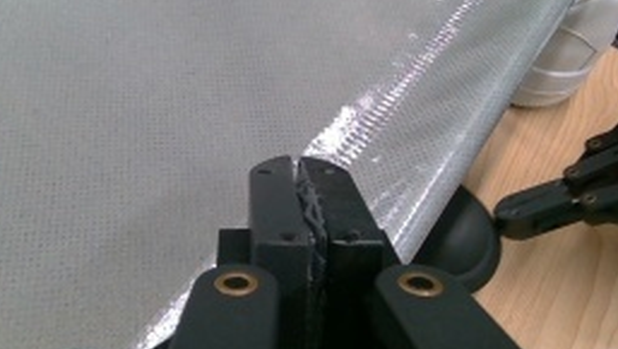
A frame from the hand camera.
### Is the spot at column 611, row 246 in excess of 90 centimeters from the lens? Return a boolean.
False

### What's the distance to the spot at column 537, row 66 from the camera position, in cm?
40.7 centimeters

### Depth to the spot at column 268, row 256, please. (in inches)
3.3 inches

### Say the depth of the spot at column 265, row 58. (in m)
0.204 meters

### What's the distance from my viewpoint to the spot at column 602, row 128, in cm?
44.5 centimeters

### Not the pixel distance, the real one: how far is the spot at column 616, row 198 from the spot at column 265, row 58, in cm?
20.5 centimeters

